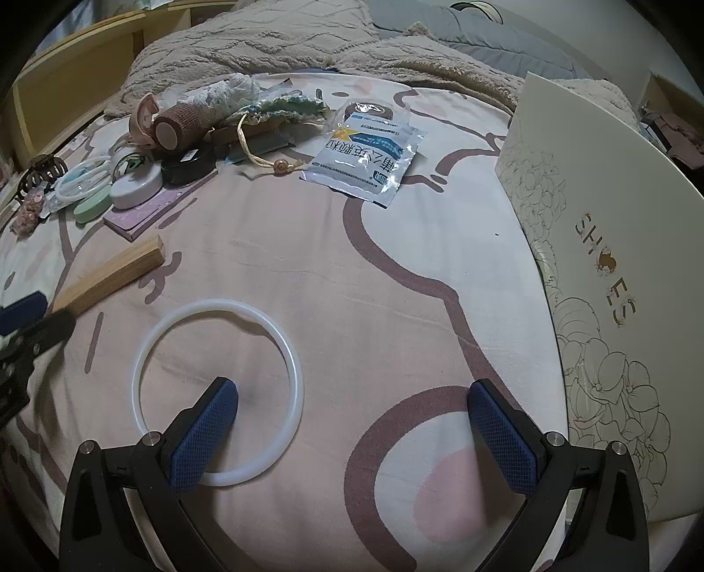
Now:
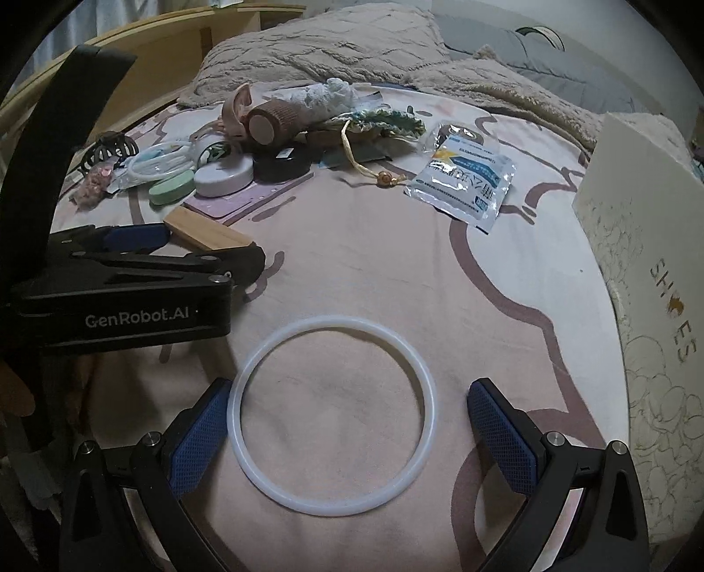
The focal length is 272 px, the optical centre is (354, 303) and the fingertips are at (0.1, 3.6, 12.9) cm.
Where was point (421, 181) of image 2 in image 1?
[317, 164]
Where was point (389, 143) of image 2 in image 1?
[297, 129]
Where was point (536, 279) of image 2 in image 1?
[441, 248]
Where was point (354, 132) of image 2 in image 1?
[251, 124]
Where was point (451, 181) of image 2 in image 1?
[349, 159]
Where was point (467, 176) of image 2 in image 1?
[366, 152]
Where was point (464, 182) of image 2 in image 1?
[363, 158]
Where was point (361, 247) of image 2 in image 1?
[250, 239]
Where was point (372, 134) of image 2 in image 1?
[272, 123]
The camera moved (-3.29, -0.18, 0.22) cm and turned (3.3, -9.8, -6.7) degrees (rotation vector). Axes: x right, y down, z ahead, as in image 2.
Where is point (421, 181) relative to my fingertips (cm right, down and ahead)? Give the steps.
In image 1: (317, 164)
Lens distortion: too large to triangulate
Depth by eye ≈ 17.9 cm
Right of the camera ≈ 4.8 cm
Down from the camera ≈ -8.8 cm
From the fingertips = (right, down, depth) - fingertips = (4.8, -8.8, 17.9) - (0.1, 3.6, 12.9) = (4.7, -12.4, 5.0) cm
Between the fingers? no
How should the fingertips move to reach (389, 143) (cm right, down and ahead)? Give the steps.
In image 1: (297, 129)
Lens distortion: too large to triangulate
Depth by eye ≈ 21.5 cm
Right of the camera ≈ 3.2 cm
Down from the camera ≈ -14.5 cm
From the fingertips = (right, down, depth) - fingertips = (3.2, -14.5, 21.5) - (0.1, 3.6, 12.9) = (3.1, -18.1, 8.6) cm
Between the fingers? no
